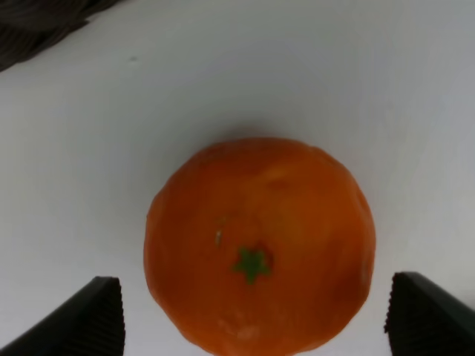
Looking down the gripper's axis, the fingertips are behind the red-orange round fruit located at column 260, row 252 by 14 mm.
